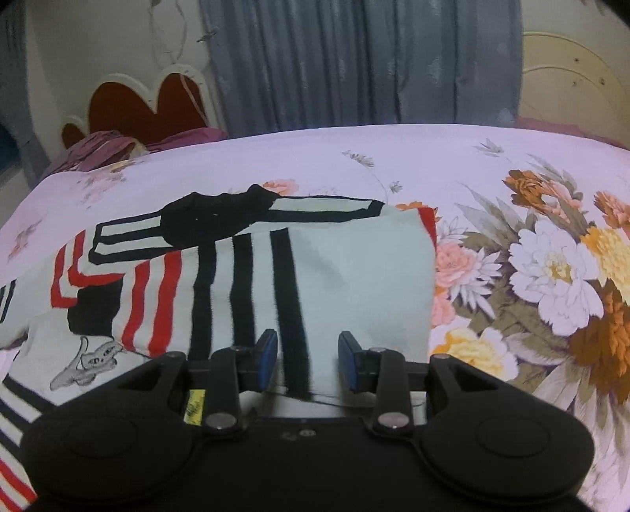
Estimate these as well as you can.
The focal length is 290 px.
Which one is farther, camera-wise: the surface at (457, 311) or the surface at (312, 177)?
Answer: Comparing the surface at (457, 311) with the surface at (312, 177), the object at greater depth is the surface at (312, 177).
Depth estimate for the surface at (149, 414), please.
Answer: The camera depth at the surface at (149, 414) is 5 cm.
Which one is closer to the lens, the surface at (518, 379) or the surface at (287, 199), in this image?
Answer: Weighing the surface at (518, 379) against the surface at (287, 199) for camera distance, the nearer is the surface at (518, 379).
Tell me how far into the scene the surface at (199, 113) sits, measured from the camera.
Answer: Relative to the camera, the surface at (199, 113) sits at a depth of 142 cm.
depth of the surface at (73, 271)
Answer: From the lens, the surface at (73, 271) is about 31 cm away.
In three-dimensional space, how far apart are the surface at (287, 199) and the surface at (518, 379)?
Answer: The distance separating the surface at (287, 199) and the surface at (518, 379) is roughly 30 cm.
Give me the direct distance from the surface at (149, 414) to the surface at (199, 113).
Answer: The straight-line distance between the surface at (149, 414) and the surface at (199, 113) is 176 cm.
